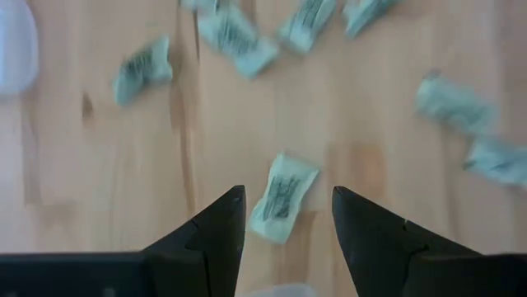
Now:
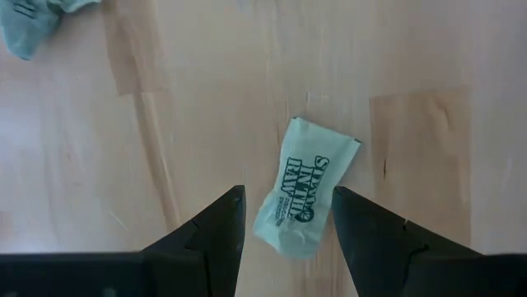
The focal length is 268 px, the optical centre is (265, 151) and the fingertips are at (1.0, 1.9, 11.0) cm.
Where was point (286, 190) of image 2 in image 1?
[271, 197]
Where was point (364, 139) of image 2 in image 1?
[321, 168]
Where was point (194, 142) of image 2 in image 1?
[215, 164]
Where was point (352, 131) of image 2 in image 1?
[314, 163]
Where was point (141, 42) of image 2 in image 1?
[190, 101]
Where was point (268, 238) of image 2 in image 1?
[257, 230]
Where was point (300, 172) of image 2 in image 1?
[281, 186]
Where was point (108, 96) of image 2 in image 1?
[164, 130]
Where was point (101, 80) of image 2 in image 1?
[161, 121]
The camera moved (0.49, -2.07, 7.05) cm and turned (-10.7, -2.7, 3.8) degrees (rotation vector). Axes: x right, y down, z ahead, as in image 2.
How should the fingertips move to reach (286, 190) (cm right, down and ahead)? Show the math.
Match in image 1: (271, 197)
Lens distortion: small
Corrected for the turn = (271, 197) rotated by (10.7, 2.7, -3.8) degrees = (285, 146)
Parallax in y = 146 - 190 = -44 px
Pixels from centre = 146 - 151 = -5 px
Depth = (focal length · move down - pixels from centre · move ahead) / parallax = (268 · (-2.07) - (-5) · 7.05) / (-44) = (-554.76 - (-35.25)) / (-44) = -519.51 / (-44) = 11.8 cm
Right of the camera = (x - centre x) · depth / focal length = (286 - 265) · 11.8 / 268 = 0.9 cm
Down from the camera = (y - centre y) · depth / focal length = (190 - 151) · 11.8 / 268 = 1.7 cm
Offset = (right, down, depth) - fingertips = (0.9, 1.7, 11.8) - (1.0, 1.9, 11.0) = (-0.1, -0.2, 0.8) cm
Between the fingers? maybe
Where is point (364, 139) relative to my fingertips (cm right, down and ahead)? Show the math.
Match in image 1: (321, 168)
Lens distortion: small
Corrected for the turn = (321, 168) rotated by (10.7, 2.7, -3.8) degrees = (334, 113)
Parallax in x = 334 - 364 = -30 px
Pixels from centre = 334 - 265 = 69 px
Depth = (focal length · move right - pixels from centre · move ahead) / parallax = (268 · 0.49 - 69 · 7.05) / (-30) = (131.32 - 486.45) / (-30) = -355.13 / (-30) = 11.8 cm
Right of the camera = (x - centre x) · depth / focal length = (364 - 265) · 11.8 / 268 = 4.4 cm
Down from the camera = (y - centre y) · depth / focal length = (139 - 151) · 11.8 / 268 = -0.5 cm
Offset = (right, down, depth) - fingertips = (4.4, -0.5, 11.8) - (1.0, 1.9, 11.0) = (3.4, -2.4, 0.8) cm
Between the fingers? no
